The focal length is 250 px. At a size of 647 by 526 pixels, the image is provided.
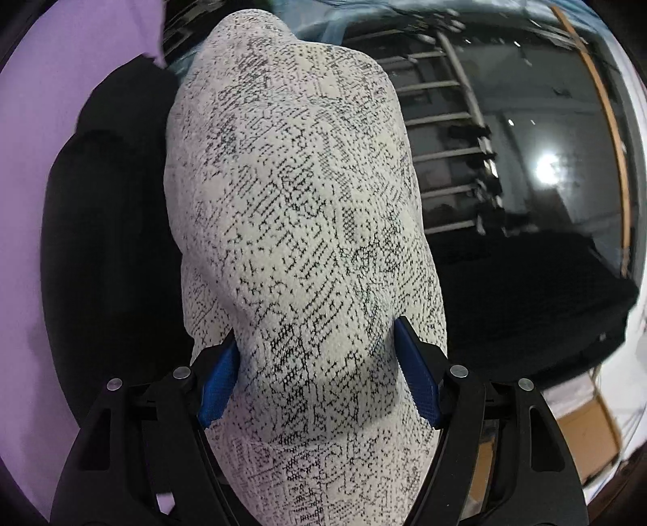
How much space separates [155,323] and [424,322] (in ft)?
0.589

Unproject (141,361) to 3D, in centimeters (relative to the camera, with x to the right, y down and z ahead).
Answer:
(-12.5, 6.8, 13.3)

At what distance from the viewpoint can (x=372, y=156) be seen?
0.117m

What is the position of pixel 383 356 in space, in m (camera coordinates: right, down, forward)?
(0.026, 0.038, 0.096)

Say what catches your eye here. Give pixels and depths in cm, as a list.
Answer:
- black garment (109, 243): 12.5 cm

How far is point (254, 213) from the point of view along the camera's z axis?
3.56 inches

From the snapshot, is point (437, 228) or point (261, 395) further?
point (437, 228)

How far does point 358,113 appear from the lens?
0.120 m

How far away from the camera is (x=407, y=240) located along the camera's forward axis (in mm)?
118

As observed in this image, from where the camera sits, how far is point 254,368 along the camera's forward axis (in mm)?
89

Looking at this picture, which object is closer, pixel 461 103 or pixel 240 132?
pixel 240 132

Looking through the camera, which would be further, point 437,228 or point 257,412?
point 437,228

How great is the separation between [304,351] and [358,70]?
163 millimetres

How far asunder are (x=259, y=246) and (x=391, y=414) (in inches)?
3.58

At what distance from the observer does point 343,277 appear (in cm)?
9.6

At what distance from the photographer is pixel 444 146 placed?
3.507 feet

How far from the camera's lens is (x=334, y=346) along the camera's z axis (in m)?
0.090

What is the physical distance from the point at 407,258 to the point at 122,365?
0.618 ft
